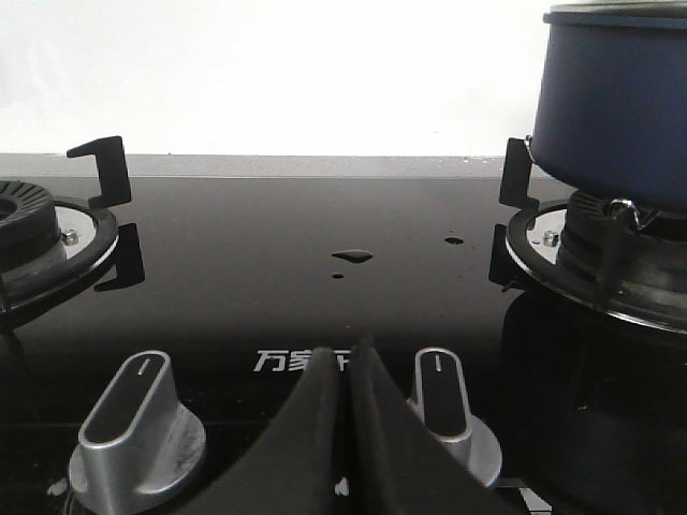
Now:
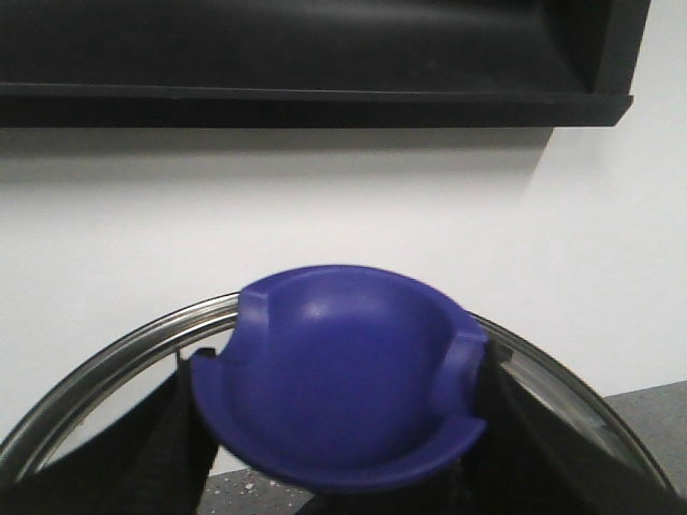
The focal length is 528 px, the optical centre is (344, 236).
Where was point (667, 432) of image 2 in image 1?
out of view
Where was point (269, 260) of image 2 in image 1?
out of view
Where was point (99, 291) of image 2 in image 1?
out of view
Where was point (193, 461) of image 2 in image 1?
on the gripper
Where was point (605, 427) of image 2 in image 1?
on the gripper
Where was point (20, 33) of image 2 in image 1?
out of view
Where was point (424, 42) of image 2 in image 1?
out of view
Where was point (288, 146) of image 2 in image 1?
out of view
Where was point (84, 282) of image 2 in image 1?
out of view
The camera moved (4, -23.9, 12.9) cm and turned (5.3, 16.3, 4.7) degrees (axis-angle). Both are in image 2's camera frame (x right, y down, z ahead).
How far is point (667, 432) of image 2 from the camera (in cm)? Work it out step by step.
Match in image 1: out of view, so can't triangulate
Estimated depth ≈ 50.5 cm
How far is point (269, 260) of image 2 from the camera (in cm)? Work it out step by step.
Match in image 1: out of view, so can't triangulate
Estimated depth ≈ 40.5 cm
